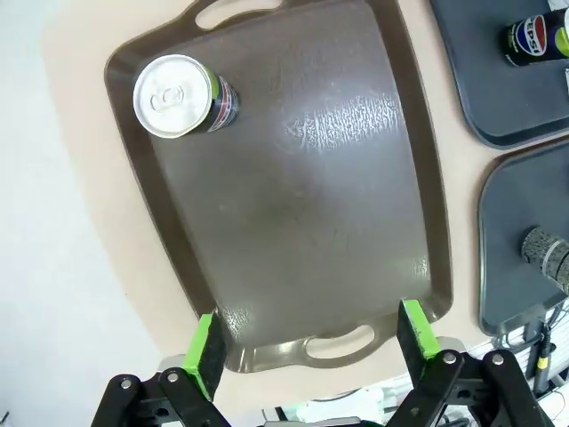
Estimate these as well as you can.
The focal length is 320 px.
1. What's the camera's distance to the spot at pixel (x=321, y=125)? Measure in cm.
29.7 centimeters.
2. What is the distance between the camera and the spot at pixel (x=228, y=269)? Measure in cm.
34.3 centimeters.
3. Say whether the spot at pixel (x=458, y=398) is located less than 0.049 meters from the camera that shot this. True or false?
False.
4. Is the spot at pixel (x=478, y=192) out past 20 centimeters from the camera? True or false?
True.
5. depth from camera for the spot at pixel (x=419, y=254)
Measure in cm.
34.2 centimeters.
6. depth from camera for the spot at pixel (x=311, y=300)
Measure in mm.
358 millimeters.
